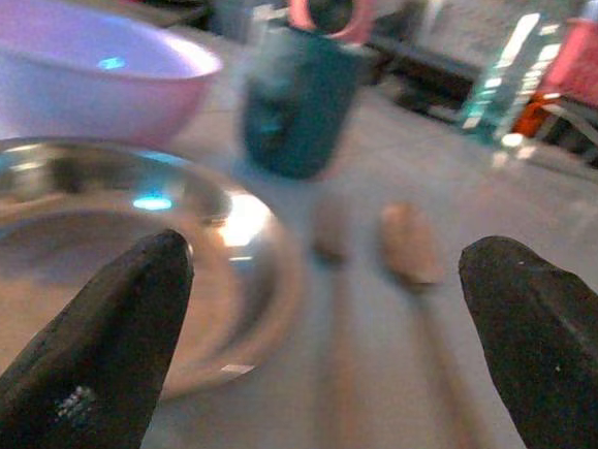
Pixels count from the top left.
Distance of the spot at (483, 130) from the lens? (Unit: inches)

23.0 in or so.

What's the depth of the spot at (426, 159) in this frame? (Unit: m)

The spot at (426, 159) sits about 0.438 m away.

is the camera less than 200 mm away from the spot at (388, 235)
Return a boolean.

false

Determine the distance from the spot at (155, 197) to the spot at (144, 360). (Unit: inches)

About 5.3 in.

